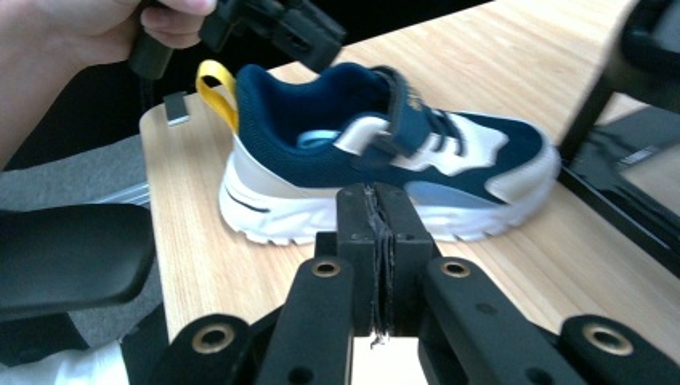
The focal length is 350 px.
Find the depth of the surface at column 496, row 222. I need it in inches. Close to 8.8 in.
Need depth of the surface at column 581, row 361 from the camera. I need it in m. It's 0.051 m away.
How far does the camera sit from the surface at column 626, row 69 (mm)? Its depth is about 177 mm.
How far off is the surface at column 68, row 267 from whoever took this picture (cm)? About 26.0 cm.
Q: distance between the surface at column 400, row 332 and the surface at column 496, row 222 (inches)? It comes to 6.6 in.
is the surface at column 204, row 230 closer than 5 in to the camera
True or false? false
